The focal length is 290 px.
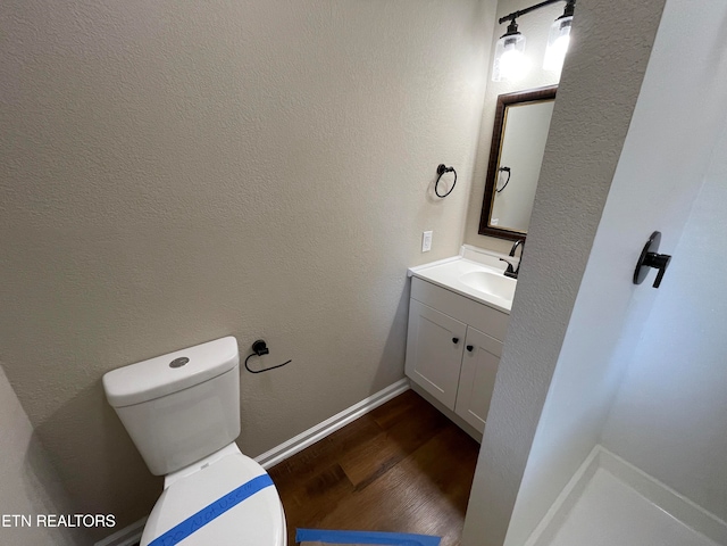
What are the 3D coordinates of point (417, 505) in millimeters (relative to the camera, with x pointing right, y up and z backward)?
(239, -1027, -1269)

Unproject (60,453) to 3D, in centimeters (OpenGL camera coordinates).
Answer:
(-95, -57, -90)

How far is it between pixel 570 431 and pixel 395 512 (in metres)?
0.80

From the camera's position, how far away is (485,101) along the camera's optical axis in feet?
5.25

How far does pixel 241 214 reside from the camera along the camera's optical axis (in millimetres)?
1020

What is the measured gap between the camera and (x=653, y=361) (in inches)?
47.2

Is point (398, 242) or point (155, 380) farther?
point (398, 242)

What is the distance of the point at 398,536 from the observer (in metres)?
1.15

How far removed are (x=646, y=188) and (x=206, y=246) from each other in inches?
47.8

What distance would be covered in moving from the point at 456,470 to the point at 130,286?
5.23 feet

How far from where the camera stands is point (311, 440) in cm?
153

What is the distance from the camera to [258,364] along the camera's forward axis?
1224mm

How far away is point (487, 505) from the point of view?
2.82ft

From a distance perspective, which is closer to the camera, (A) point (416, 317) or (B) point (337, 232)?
(B) point (337, 232)

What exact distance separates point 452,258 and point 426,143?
74 centimetres

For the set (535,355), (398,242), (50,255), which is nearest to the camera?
(535,355)

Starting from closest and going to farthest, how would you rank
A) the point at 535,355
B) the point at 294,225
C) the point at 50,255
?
the point at 535,355 < the point at 50,255 < the point at 294,225

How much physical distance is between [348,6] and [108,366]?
4.87 ft

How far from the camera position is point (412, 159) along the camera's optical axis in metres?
1.42

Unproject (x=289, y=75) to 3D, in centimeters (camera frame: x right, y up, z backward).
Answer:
(-26, 68, -99)

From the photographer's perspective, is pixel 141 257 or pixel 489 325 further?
pixel 489 325

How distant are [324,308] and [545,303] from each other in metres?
0.95

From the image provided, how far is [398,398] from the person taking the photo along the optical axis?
1.86m
